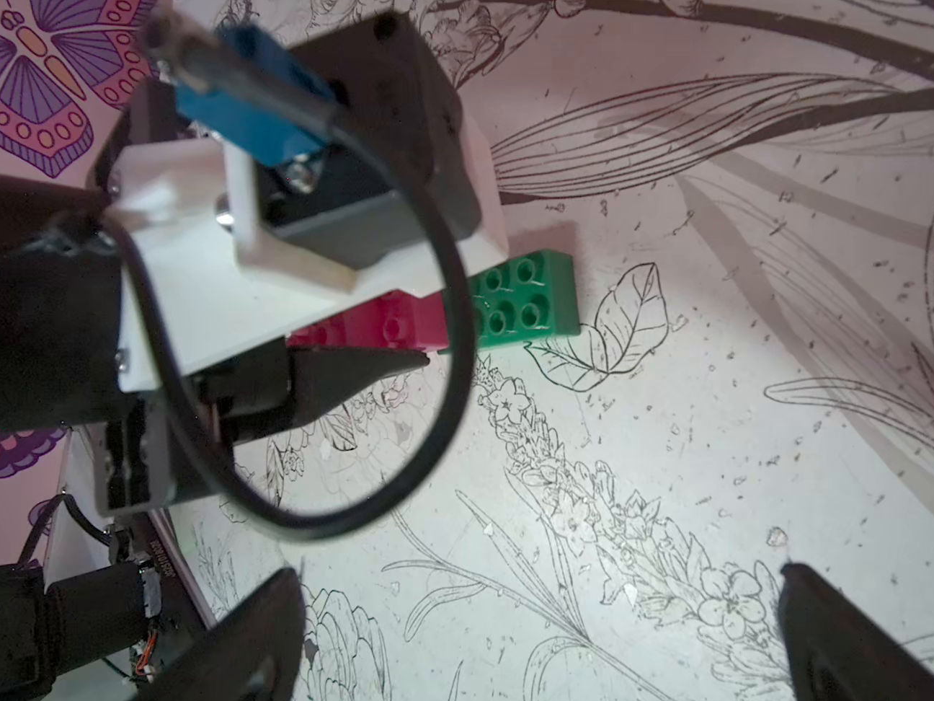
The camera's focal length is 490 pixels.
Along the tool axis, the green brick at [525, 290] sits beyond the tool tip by 11.3 cm.
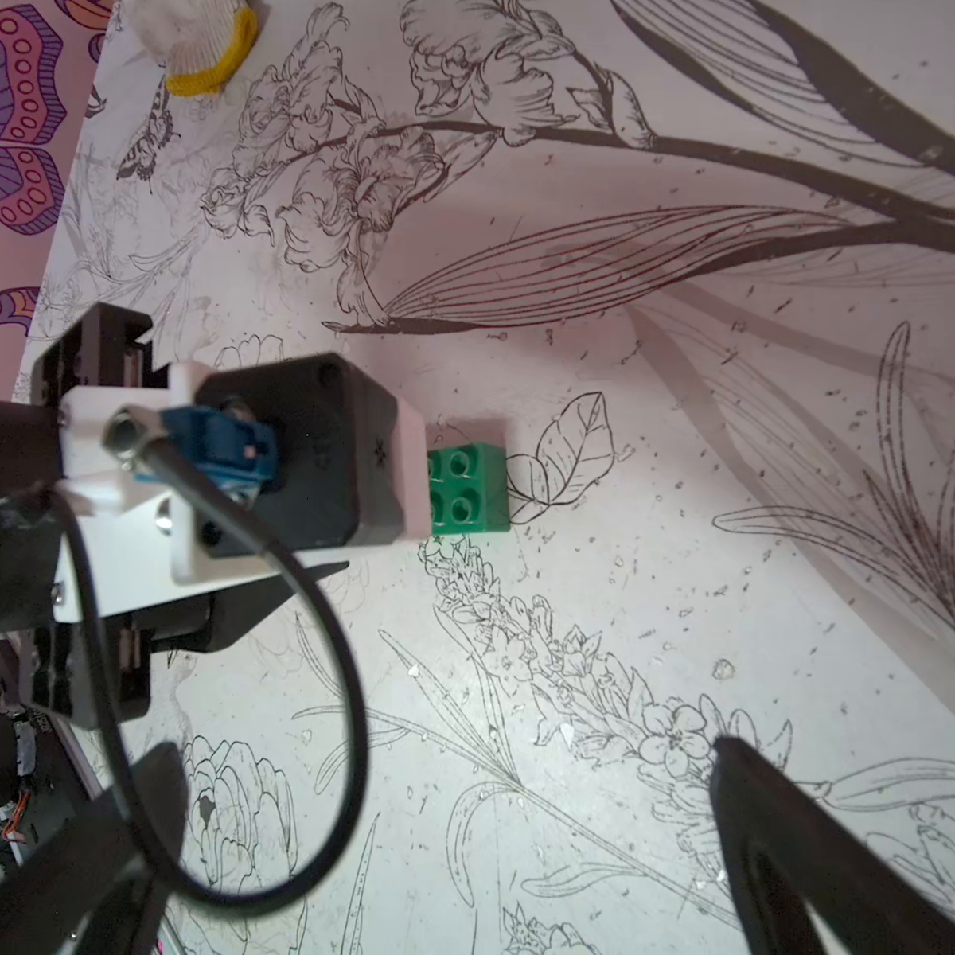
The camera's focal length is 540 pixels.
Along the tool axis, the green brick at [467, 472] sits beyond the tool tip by 11.6 cm.
